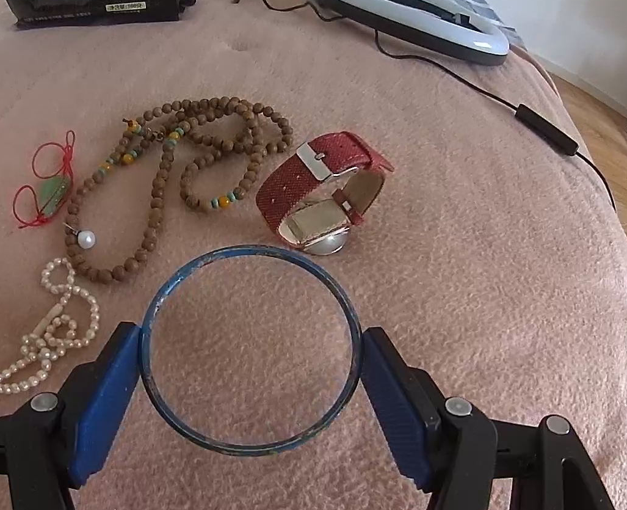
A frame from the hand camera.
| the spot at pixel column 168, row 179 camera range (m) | 0.186 |
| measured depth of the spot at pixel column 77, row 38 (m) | 0.275 |
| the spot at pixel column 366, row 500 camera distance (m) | 0.120 |
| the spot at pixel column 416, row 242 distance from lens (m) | 0.191 |
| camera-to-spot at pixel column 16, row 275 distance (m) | 0.139 |
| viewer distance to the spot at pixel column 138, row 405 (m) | 0.125 |
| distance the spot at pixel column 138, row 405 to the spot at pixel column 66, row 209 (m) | 0.111 |
